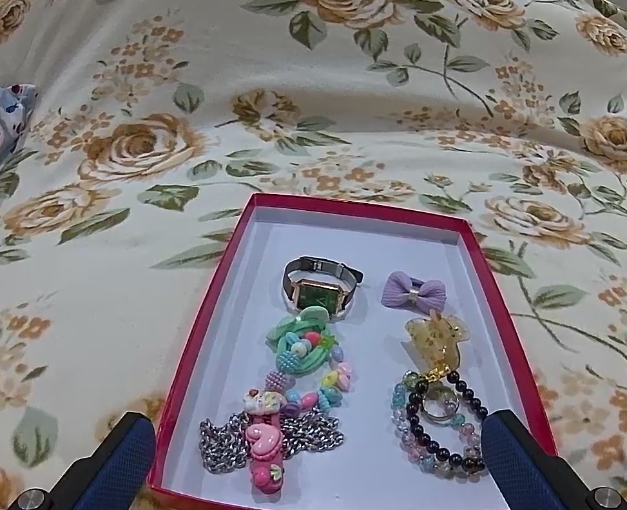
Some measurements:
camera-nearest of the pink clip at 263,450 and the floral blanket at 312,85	the pink clip
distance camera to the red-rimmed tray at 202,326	244 mm
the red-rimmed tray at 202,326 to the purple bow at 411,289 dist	160 mm
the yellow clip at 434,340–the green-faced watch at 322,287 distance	86 mm
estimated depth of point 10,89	510 mm
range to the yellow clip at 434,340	251 mm
